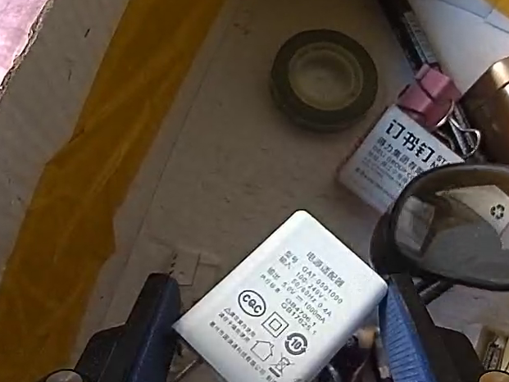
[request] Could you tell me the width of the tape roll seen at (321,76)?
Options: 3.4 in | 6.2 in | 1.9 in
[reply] 1.9 in
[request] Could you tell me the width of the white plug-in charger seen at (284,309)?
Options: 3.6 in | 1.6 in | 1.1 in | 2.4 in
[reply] 1.1 in
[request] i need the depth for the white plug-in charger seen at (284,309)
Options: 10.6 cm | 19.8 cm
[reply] 10.6 cm
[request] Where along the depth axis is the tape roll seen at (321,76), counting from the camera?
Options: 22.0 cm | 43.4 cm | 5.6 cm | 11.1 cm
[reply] 22.0 cm
